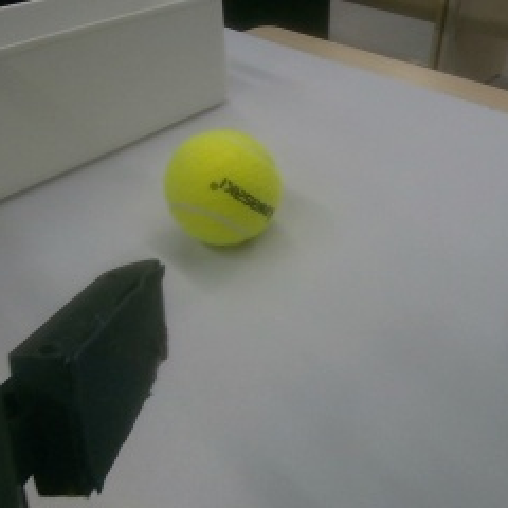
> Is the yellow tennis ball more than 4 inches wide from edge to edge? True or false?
False
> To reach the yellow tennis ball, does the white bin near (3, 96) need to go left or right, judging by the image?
Right
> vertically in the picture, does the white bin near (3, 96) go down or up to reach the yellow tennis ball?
Down
